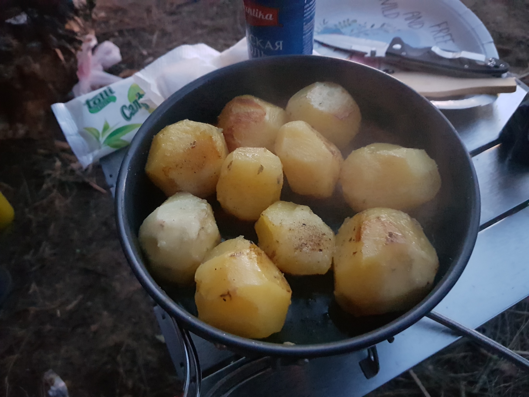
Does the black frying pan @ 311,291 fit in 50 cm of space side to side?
yep
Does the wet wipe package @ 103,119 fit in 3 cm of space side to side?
nope
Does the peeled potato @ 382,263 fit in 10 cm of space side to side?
yep
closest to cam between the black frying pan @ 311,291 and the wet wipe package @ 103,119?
black frying pan
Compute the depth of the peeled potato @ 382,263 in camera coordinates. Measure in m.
0.286
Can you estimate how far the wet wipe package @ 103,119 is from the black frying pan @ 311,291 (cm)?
25.6
